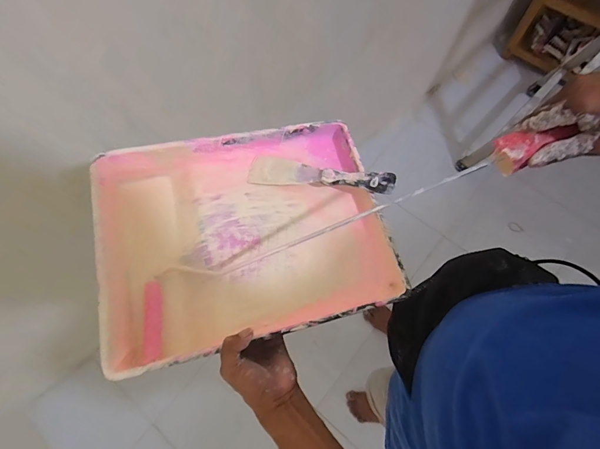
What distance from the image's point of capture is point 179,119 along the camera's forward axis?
0.665 meters

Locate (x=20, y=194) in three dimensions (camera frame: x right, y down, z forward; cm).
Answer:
(-51.3, -5.5, 64.4)

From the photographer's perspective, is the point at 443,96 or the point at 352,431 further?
the point at 443,96

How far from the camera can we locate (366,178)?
1.528ft

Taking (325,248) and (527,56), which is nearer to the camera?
(325,248)

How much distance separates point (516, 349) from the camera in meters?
0.295

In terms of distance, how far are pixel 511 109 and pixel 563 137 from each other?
161.7 cm

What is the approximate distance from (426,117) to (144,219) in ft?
4.707

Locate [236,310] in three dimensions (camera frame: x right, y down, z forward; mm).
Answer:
(-80, 107, 439)

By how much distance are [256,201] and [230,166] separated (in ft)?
0.232

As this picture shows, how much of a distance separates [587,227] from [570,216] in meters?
0.083

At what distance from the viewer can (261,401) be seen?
366mm

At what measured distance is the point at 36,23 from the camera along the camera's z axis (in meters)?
0.475

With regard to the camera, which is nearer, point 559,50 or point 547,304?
point 547,304

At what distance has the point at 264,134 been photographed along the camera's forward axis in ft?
1.665

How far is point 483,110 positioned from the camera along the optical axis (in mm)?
1691

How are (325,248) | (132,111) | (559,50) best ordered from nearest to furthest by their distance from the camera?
1. (325,248)
2. (132,111)
3. (559,50)

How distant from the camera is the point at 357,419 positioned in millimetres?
1193

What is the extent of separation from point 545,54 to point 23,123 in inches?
77.89

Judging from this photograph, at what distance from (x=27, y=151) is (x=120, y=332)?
1.320 ft

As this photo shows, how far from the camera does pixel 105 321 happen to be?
39.7cm

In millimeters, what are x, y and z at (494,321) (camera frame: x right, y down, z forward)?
(186, 93, 336)

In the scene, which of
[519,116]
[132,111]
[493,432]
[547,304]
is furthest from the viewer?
[519,116]
